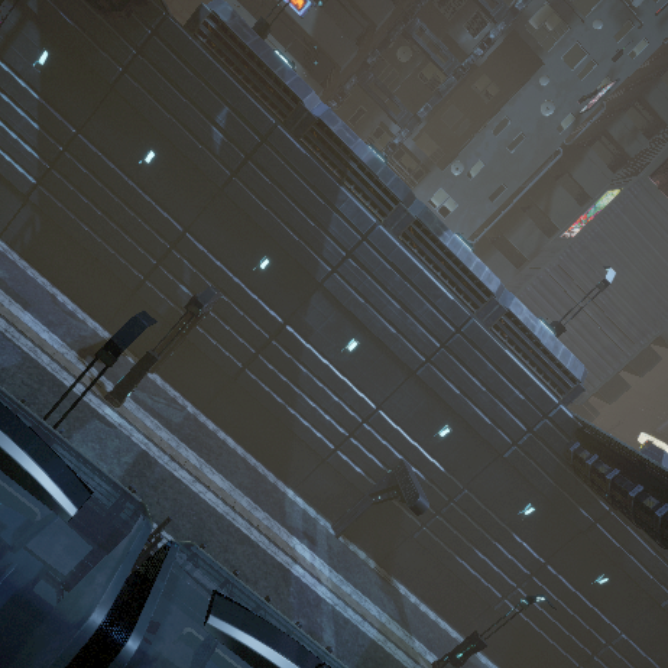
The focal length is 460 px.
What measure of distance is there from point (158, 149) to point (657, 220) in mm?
31566

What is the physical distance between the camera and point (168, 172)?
19.7m

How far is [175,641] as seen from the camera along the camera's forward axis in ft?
21.1

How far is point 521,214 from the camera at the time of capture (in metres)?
35.1

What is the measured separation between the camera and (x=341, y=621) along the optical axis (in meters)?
16.9

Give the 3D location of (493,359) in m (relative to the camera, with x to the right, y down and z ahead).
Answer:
(7.20, 1.21, 22.00)

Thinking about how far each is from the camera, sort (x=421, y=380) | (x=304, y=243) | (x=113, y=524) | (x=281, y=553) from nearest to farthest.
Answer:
(x=113, y=524), (x=281, y=553), (x=304, y=243), (x=421, y=380)

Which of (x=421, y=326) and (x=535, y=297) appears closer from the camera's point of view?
(x=421, y=326)

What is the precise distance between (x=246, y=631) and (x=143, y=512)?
30.8ft

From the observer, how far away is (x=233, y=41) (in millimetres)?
19429

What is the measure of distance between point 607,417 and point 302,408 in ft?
170

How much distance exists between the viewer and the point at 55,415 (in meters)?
13.5

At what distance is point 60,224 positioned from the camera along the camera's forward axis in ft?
64.0

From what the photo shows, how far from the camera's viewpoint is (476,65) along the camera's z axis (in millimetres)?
31827

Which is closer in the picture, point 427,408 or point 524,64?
point 427,408

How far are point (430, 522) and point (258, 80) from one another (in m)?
21.9

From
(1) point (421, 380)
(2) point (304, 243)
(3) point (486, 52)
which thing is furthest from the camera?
(3) point (486, 52)

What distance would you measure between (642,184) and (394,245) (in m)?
21.6

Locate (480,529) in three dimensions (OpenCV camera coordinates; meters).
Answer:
(7.20, 9.83, 23.54)

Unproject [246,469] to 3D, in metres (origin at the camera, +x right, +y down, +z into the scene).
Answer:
(-4.06, 6.19, 20.58)

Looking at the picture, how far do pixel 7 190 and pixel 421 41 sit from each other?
24.8m

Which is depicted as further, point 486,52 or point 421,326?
point 486,52

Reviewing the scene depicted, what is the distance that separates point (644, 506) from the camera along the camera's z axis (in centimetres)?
1803
